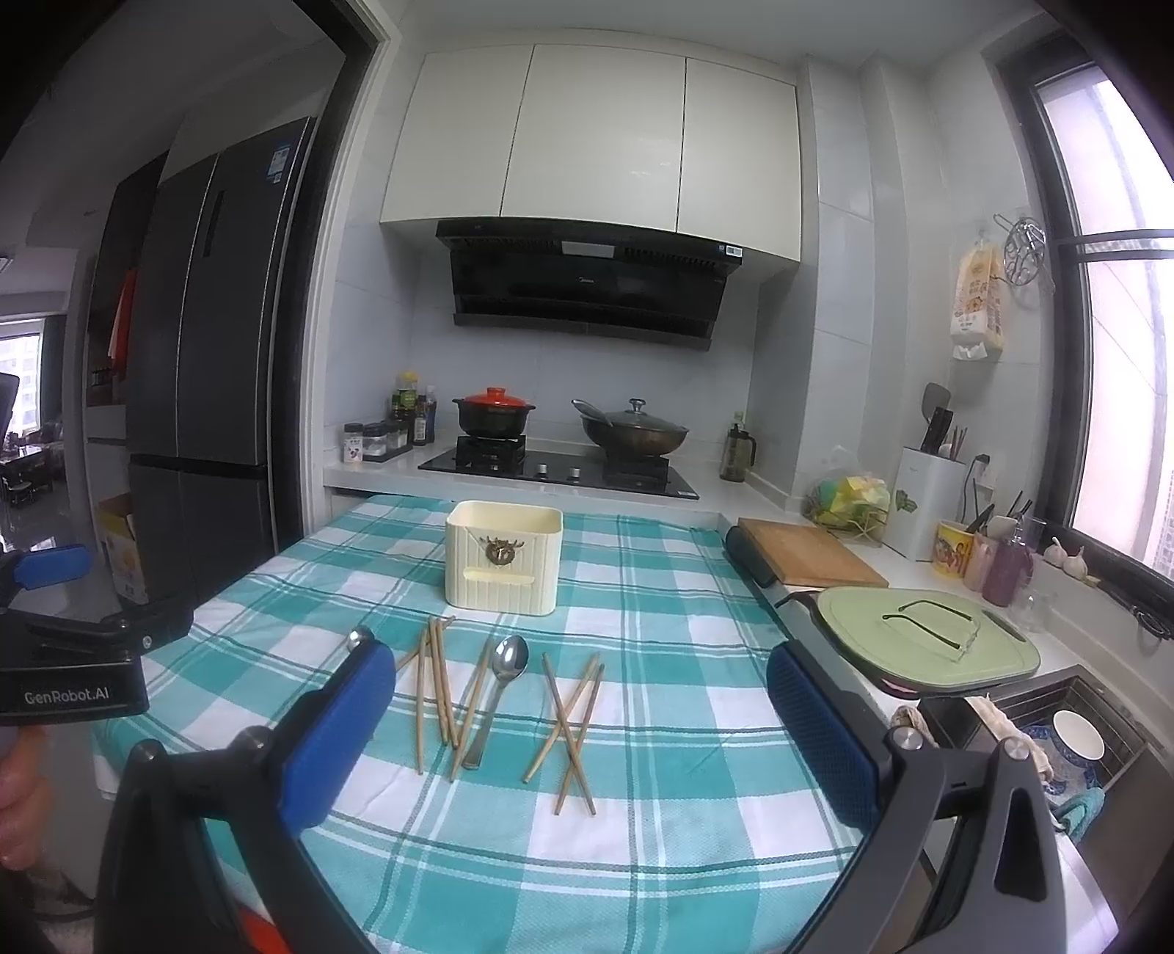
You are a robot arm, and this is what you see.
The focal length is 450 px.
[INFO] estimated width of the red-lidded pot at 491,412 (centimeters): 21.0
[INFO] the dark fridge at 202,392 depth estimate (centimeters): 97.4
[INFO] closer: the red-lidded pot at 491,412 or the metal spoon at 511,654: metal spoon
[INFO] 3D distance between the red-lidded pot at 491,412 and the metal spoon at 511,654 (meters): 0.901
